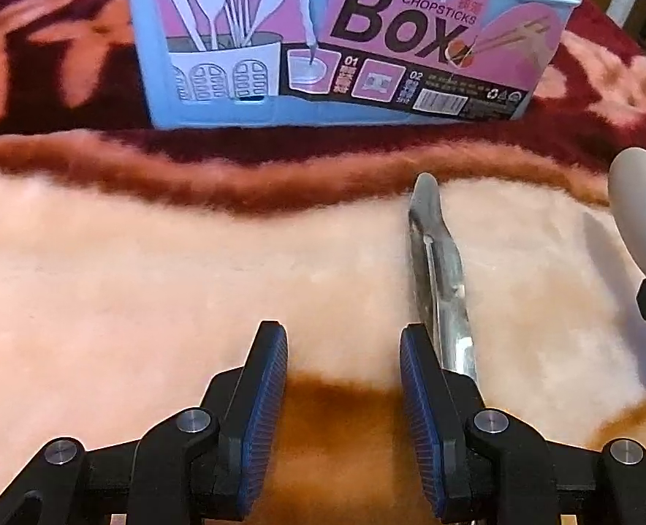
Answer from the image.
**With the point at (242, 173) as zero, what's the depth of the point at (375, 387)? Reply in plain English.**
Just about -1.4 inches.

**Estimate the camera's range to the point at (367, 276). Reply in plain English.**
Roughly 5.8 inches.

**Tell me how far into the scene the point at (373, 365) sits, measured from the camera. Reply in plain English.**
Looks like 5.2 inches.

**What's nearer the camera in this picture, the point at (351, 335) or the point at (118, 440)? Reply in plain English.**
The point at (118, 440) is in front.

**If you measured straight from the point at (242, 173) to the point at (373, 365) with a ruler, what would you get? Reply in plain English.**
roughly 3.3 inches

